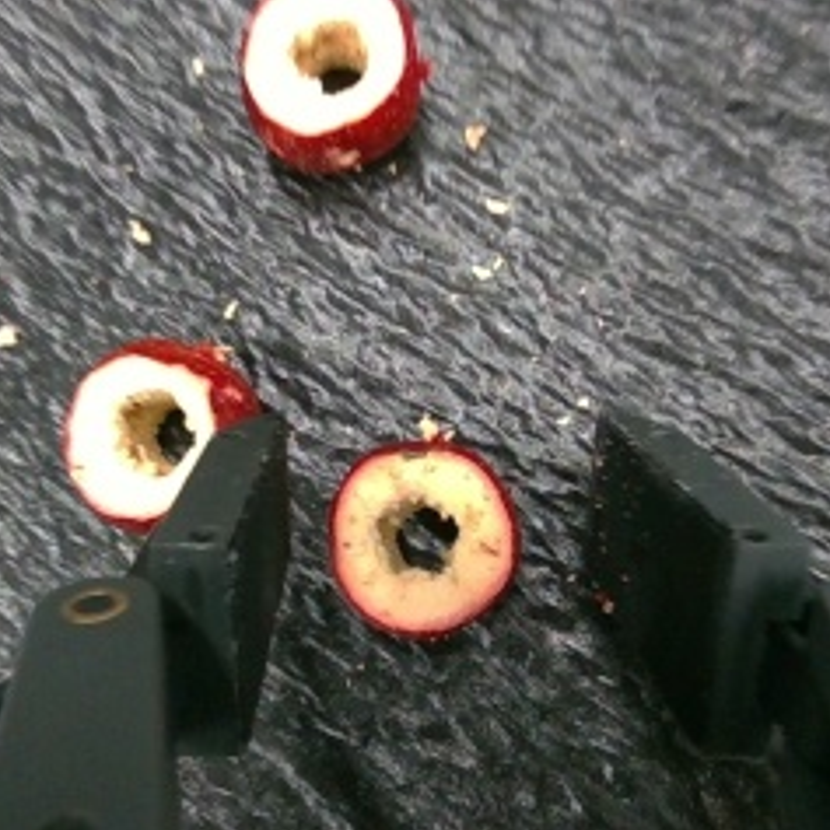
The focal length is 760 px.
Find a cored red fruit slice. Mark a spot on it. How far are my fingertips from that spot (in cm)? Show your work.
Where the fingertips would meet: at (433, 460), depth ≈ 11.2 cm
Cored red fruit slice: at (334, 71), depth ≈ 12.4 cm
Forward = object depth - fingertip depth = 12.4 - 11.2 = 1.2 cm
Right of the fingertips ≈ -1.5 cm
Down from the fingertips ≈ -6.3 cm
Distance = sqrt(forward^2 + right^2 + down^2) = sqrt(1.2^2 + (-1.5)^2 + (-6.3)^2) = 6.6 cm
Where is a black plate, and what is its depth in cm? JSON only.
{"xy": [733, 285], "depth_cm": 12.3}
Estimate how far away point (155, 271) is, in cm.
13.6
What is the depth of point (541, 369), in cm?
12.8
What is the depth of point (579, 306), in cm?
12.8
